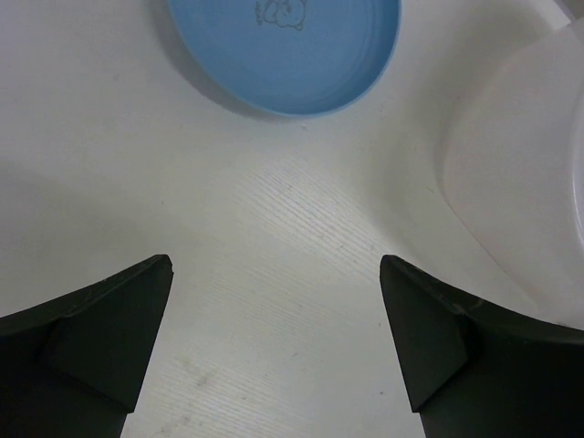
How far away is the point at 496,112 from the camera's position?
1.032ft

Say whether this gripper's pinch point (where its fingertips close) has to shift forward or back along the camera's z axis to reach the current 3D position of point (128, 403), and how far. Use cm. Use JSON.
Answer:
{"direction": "back", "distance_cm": 4.1}

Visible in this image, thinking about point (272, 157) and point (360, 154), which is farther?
point (360, 154)

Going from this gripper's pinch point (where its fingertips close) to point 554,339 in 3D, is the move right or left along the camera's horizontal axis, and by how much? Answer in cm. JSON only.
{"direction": "right", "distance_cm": 5.0}

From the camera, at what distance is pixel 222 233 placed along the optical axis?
0.975ft

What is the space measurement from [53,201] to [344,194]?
0.23m

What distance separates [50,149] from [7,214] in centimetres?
5.4

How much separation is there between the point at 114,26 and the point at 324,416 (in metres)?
0.38

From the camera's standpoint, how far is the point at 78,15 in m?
0.25

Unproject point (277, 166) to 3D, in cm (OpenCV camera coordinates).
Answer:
(-1.4, -5.0, 30.8)

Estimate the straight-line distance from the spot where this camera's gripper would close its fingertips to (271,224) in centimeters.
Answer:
16.2

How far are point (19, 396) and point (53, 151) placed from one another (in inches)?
9.44

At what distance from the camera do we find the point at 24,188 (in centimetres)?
24.9

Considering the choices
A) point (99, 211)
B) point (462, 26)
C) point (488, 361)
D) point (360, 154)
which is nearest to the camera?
point (488, 361)

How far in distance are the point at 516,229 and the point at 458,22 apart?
22.1 cm

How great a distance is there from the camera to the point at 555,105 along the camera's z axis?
0.778 feet

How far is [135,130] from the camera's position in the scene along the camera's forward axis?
0.27 metres

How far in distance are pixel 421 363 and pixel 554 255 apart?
0.756 feet

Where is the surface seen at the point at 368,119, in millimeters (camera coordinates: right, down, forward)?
(69, -97, 333)

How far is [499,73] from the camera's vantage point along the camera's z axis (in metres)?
0.38

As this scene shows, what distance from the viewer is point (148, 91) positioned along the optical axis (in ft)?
0.89

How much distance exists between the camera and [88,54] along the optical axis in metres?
0.26

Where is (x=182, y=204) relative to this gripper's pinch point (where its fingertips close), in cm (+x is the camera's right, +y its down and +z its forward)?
(-8.4, -3.2, 13.6)

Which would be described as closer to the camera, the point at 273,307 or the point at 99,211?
the point at 99,211

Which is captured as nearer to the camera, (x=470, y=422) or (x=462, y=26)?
(x=470, y=422)

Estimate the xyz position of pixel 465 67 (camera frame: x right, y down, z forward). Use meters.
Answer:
(0.178, -0.163, 0.366)

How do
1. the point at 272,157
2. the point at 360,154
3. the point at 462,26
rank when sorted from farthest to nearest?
the point at 462,26, the point at 360,154, the point at 272,157
